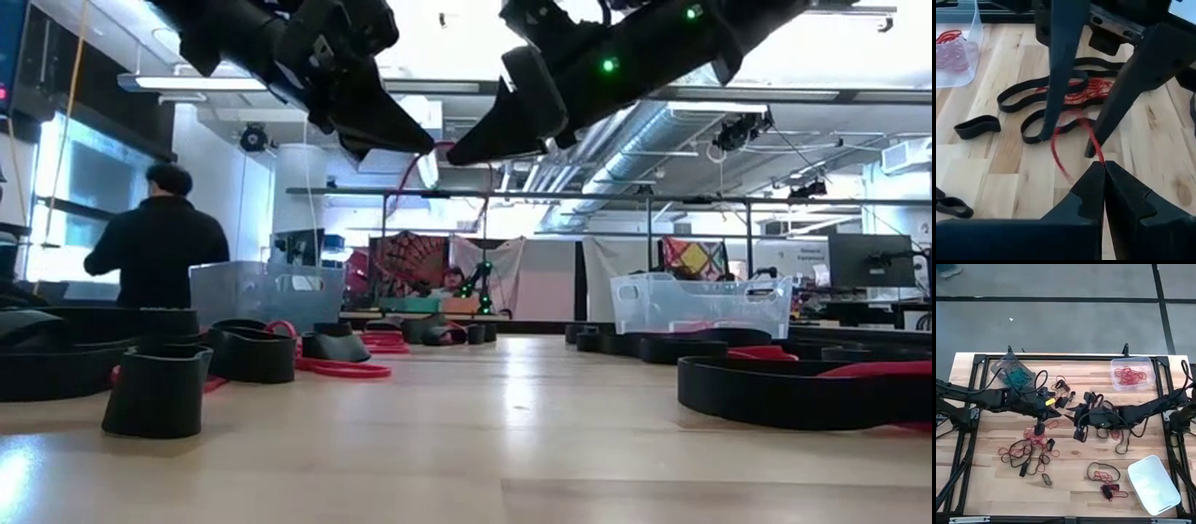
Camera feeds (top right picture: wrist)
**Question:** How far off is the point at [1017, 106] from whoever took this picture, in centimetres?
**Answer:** Around 35.5 centimeters.

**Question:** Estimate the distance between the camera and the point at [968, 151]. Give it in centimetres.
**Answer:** Around 31.6 centimeters.

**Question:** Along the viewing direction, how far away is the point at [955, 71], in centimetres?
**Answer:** Around 37.6 centimeters.

